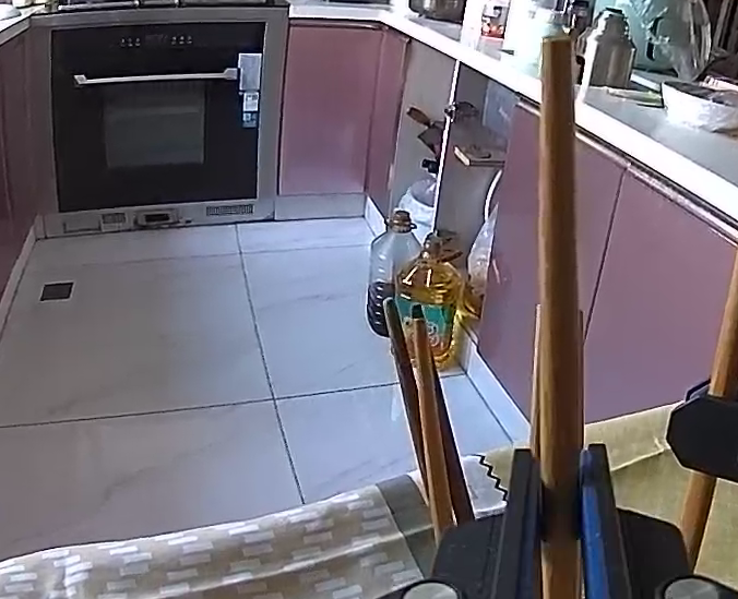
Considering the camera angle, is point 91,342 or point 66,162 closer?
point 91,342

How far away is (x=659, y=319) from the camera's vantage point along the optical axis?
938mm

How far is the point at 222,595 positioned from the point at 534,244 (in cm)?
113.4

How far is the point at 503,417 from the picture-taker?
1.568 metres

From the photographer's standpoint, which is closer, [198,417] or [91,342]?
[198,417]

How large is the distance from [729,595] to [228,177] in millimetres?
2403

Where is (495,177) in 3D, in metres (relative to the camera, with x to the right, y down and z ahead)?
(0.311, -0.308, 1.652)

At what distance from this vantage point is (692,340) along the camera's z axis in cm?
86.7

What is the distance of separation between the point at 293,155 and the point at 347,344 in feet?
2.822

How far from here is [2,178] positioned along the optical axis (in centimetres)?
182.2

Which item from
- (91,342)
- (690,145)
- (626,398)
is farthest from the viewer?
(91,342)

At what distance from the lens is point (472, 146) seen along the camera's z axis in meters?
1.681

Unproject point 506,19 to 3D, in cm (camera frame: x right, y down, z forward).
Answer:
(34.9, -78.4, 173.4)

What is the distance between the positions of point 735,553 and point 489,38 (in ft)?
5.471

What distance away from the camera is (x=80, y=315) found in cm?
187.3

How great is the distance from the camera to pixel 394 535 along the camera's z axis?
0.359 m

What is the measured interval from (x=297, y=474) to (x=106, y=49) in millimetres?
1508

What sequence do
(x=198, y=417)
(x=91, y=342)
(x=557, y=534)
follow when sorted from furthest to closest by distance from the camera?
(x=91, y=342) > (x=198, y=417) > (x=557, y=534)

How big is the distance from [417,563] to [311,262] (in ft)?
6.281

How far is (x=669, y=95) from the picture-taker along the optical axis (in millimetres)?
1026

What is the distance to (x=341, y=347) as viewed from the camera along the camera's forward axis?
5.977 ft

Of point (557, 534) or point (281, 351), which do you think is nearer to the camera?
point (557, 534)

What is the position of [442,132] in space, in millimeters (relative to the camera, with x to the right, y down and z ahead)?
(194, -464, 1830)
